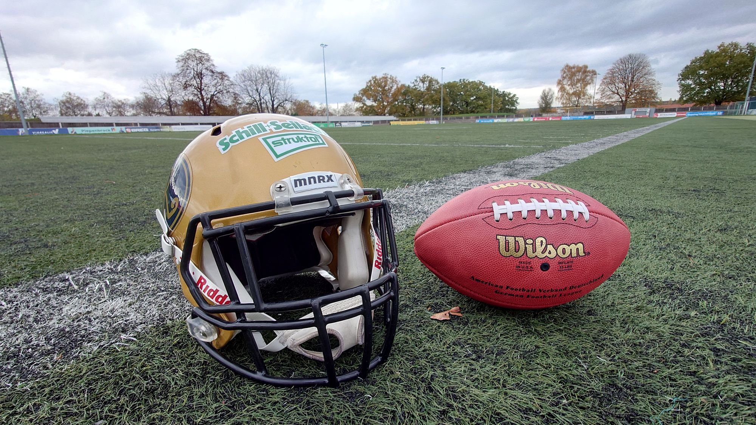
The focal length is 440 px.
Tell me how long the brown wilson football at (522, 243) is, end to end. I need it in inches. Return JSON.
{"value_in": 10.8}
Estimate how far from the lens the brown wilson football at (522, 243) is. I need it in inches. Return JSON.
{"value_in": 21.5}
